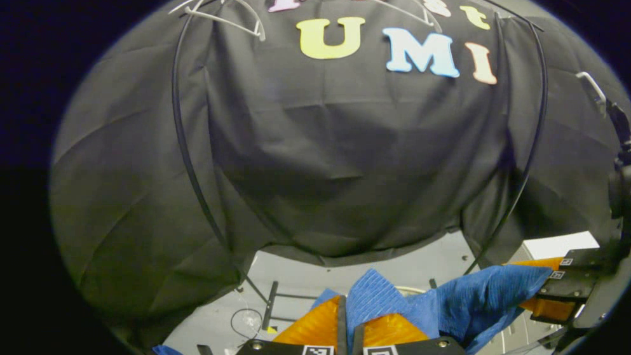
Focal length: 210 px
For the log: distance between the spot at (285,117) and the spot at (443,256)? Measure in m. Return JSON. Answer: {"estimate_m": 1.282}
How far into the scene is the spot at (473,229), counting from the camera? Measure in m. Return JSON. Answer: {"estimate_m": 1.038}
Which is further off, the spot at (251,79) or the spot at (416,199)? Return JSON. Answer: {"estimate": "spot at (416,199)"}
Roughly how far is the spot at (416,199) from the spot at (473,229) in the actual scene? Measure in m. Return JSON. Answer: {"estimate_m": 0.616}
